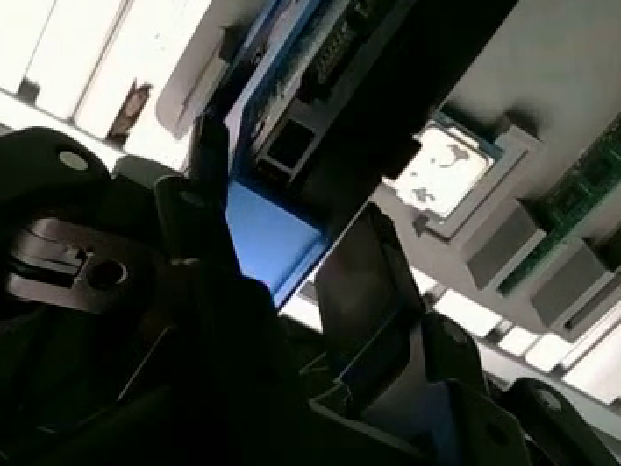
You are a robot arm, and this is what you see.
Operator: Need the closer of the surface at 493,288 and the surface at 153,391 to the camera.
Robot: surface at 153,391
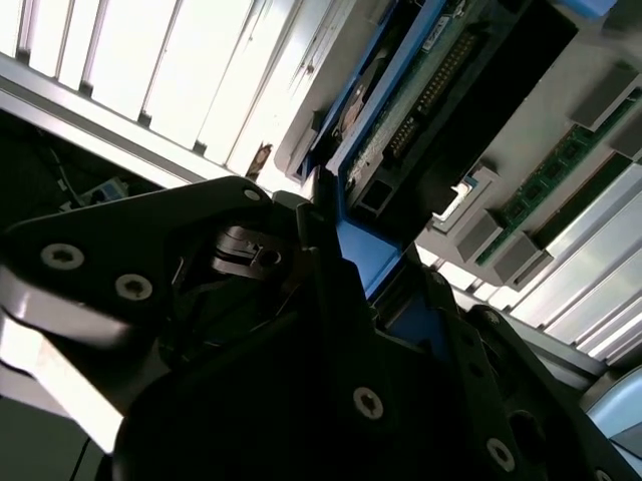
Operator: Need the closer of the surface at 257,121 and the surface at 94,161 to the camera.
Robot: surface at 257,121
